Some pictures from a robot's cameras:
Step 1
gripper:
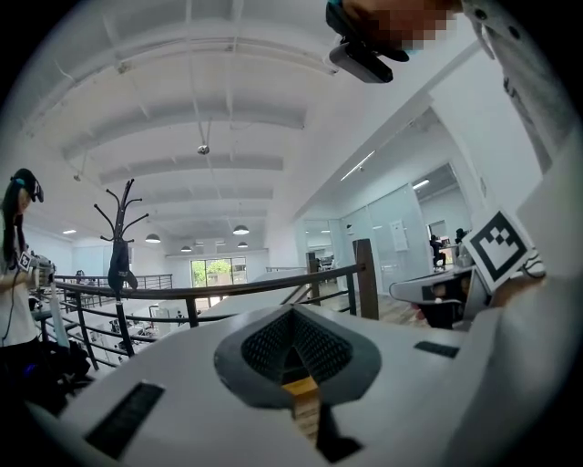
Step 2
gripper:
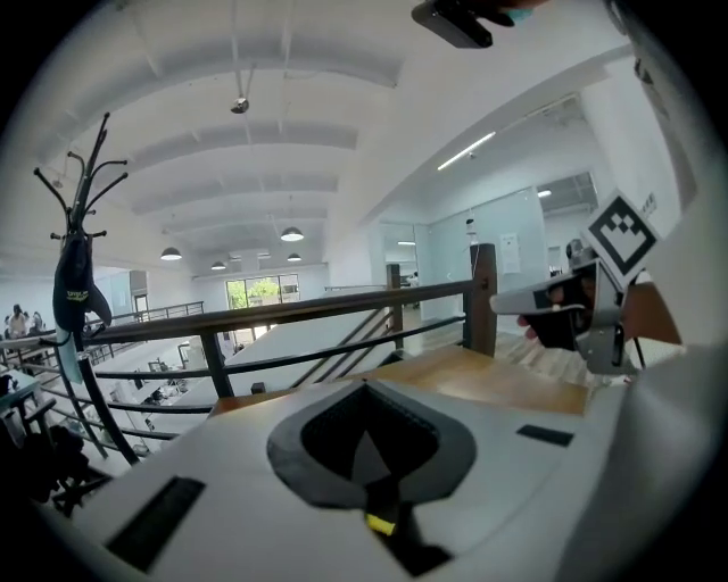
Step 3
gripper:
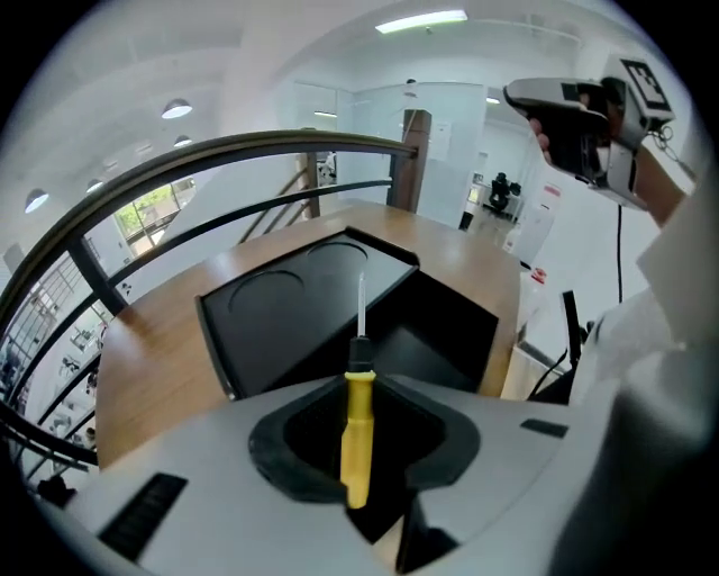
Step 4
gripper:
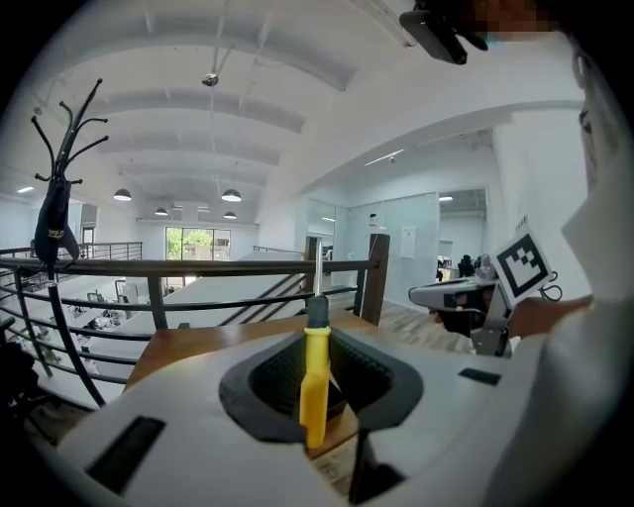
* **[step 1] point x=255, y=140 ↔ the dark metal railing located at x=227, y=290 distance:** 3.2 metres.
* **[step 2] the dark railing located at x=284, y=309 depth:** 0.6 metres.
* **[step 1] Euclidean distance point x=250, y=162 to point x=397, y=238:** 4.3 metres.
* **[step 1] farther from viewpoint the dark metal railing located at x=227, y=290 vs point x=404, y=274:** Point x=404, y=274.
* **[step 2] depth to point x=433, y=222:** 3.9 metres.
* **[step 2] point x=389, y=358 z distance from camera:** 2.5 metres.
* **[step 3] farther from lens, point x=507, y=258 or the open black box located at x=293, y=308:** Point x=507, y=258.
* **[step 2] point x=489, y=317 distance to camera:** 1.1 metres.
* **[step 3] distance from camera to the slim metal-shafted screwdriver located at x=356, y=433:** 0.1 metres.
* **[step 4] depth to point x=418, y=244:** 2.9 metres.
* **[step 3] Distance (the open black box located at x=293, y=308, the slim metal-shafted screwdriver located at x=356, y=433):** 0.1 metres.
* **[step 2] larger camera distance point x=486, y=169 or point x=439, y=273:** Point x=439, y=273.
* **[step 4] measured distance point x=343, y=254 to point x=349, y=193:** 1.9 metres.
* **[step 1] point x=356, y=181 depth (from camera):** 3.6 metres.
